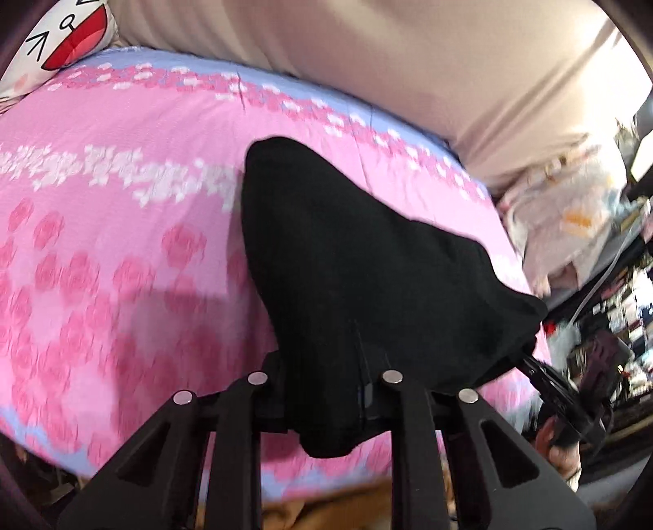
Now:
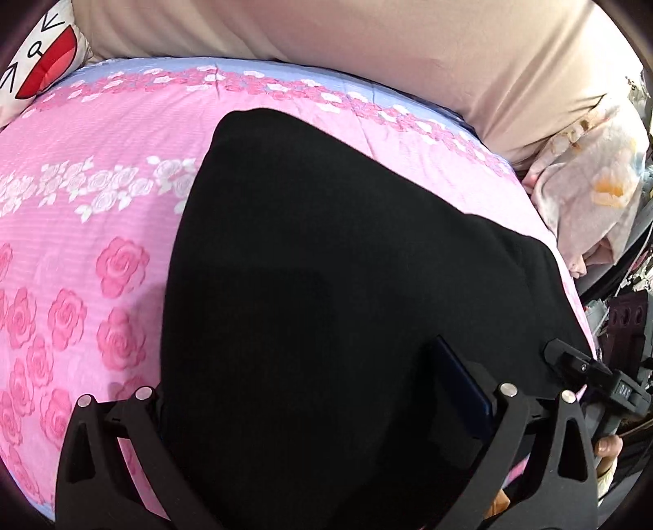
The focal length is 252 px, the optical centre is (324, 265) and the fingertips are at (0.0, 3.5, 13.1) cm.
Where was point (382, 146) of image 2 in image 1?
[373, 172]
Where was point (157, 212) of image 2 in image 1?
[208, 209]
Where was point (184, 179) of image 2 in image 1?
[227, 185]
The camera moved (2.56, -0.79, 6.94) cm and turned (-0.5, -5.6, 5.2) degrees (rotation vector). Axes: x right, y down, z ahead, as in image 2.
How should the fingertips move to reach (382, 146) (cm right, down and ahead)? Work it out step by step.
Match in image 1: (373, 172)
Lens distortion: too large to triangulate
Estimated depth ≈ 28.6 cm
Right of the camera ≈ 7.3 cm
Down from the camera ≈ -15.0 cm
Offset = (right, down, depth) - fingertips = (7.3, -15.0, 28.6) - (0.0, 3.5, 13.1) = (7.3, -18.5, 15.5) cm
If I closed now, would that point be between the fingertips? no
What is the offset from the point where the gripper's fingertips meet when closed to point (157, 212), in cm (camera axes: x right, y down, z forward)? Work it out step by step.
Match in image 1: (208, 209)
Lens distortion: too large to triangulate
Estimated depth ≈ 13.5 cm
Right of the camera ≈ -10.9 cm
Down from the camera ≈ -3.5 cm
Offset = (right, down, depth) - fingertips = (-10.9, -3.5, 13.5) - (0.0, 3.5, 13.1) = (-10.9, -7.0, 0.4) cm
If I closed now, would that point be between the fingertips? no
